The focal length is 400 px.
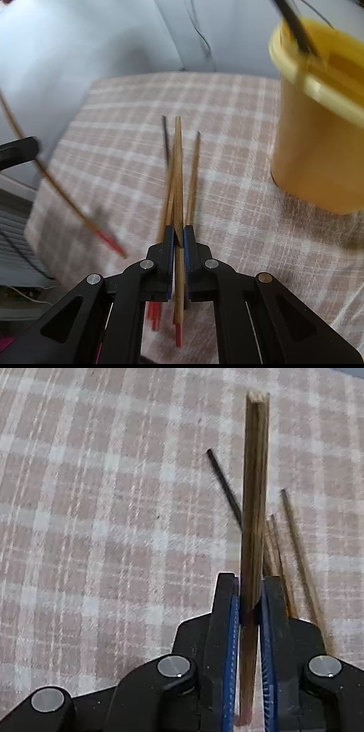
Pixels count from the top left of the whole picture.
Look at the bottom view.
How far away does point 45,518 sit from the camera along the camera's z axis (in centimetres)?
25.0

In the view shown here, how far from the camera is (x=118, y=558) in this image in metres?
0.255

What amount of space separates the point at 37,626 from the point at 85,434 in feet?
0.436

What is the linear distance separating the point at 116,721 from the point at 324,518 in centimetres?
26.0

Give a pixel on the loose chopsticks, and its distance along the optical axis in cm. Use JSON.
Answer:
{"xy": [295, 556], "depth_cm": 28.0}

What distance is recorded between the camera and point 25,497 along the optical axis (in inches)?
9.85

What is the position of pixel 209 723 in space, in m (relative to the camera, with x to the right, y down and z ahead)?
(0.004, 0.034, 0.074)

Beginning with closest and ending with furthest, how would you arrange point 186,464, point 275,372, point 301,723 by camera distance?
point 301,723 < point 186,464 < point 275,372

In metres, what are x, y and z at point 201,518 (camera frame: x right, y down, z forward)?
(0.013, -0.021, 0.273)

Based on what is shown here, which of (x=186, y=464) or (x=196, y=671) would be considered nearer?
(x=196, y=671)

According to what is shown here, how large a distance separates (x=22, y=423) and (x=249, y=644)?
22.4 cm

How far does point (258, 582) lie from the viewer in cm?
11.8

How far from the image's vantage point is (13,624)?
0.757ft

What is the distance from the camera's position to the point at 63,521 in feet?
0.829

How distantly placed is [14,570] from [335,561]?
0.736 ft

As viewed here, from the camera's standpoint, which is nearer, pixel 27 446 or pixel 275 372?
pixel 27 446

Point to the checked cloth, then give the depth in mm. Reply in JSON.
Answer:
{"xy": [15, 497], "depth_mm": 249}

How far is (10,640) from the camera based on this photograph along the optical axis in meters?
0.228

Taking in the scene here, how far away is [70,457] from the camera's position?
263mm
